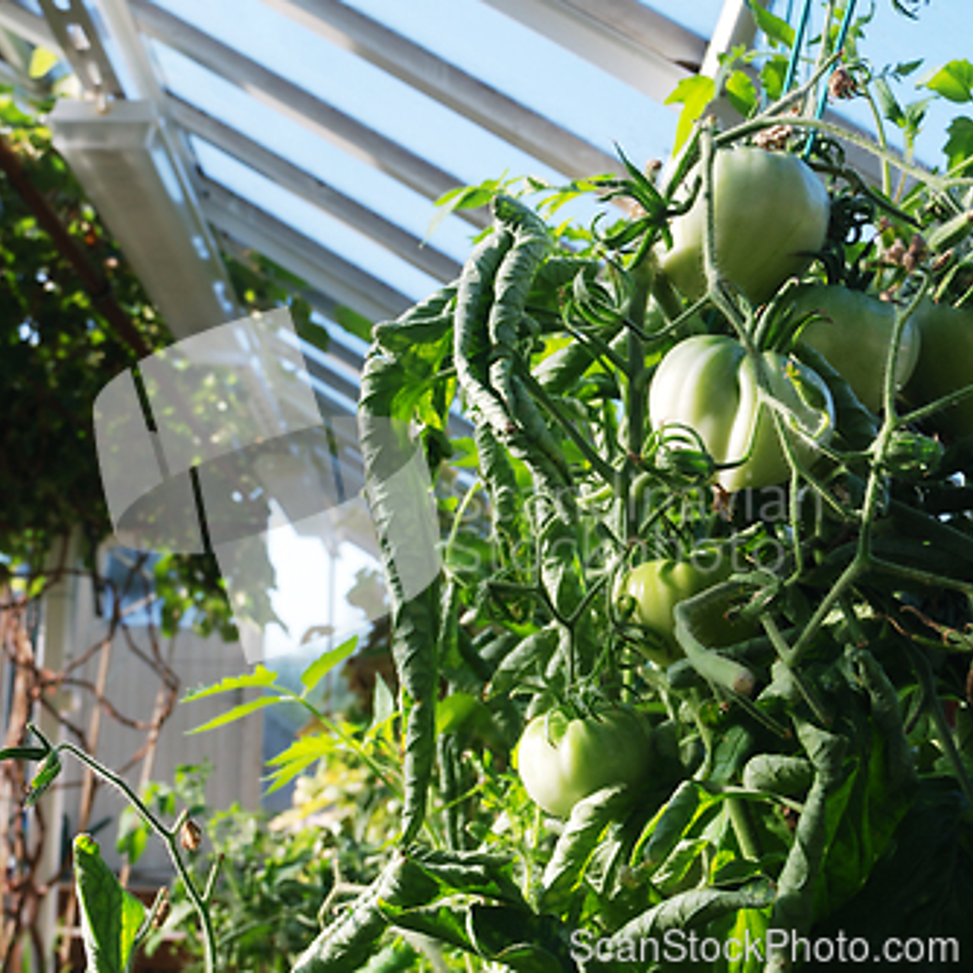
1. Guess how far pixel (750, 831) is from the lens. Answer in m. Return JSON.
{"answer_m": 0.65}
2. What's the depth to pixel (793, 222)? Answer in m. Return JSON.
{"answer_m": 0.67}
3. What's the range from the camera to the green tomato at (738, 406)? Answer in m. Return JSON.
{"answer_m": 0.65}
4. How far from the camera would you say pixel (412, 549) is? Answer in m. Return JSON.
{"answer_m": 0.62}
